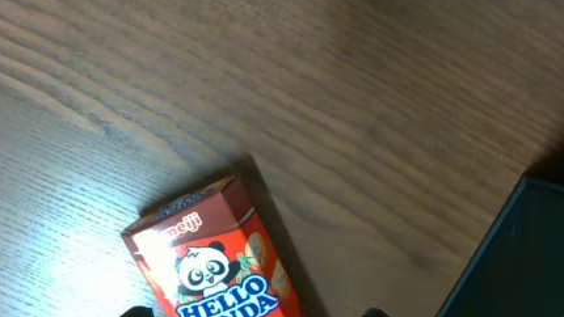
Input: Does the spot at x=533, y=181 or the spot at x=214, y=258 sit farther from the camera? Answer in a sentence.
Output: Given the spot at x=533, y=181 and the spot at x=214, y=258, the farther one from the lens is the spot at x=533, y=181.
Input: Estimate the real-world distance between the spot at x=509, y=125 and the spot at x=533, y=181. Answer in a sentence.
Output: Measured point to point, the spot at x=509, y=125 and the spot at x=533, y=181 are 40 mm apart.
Input: i need the depth for the spot at x=138, y=143
Answer in a sentence.
Output: The depth at the spot at x=138, y=143 is 263 mm.
Input: Compute the depth of the spot at x=308, y=139 in camera coordinates. Answer in a sentence.
Output: The spot at x=308, y=139 is at a depth of 276 mm.
Input: Estimate how far from the lens the spot at x=509, y=125 is. Answer in a sentence.
Output: The camera is separated from the spot at x=509, y=125 by 291 mm.
Input: What's the length of the vector from the spot at x=131, y=43 to the spot at x=143, y=85? Answer in a sentence.
Output: The spot at x=131, y=43 and the spot at x=143, y=85 sit about 25 mm from each other.
Input: depth of the spot at x=131, y=43
Answer in a sentence.
Output: The distance between the camera and the spot at x=131, y=43 comes out to 254 mm.
Input: i need the depth for the spot at x=143, y=85
Answer in a sentence.
Output: The spot at x=143, y=85 lies at roughly 258 mm from the camera.
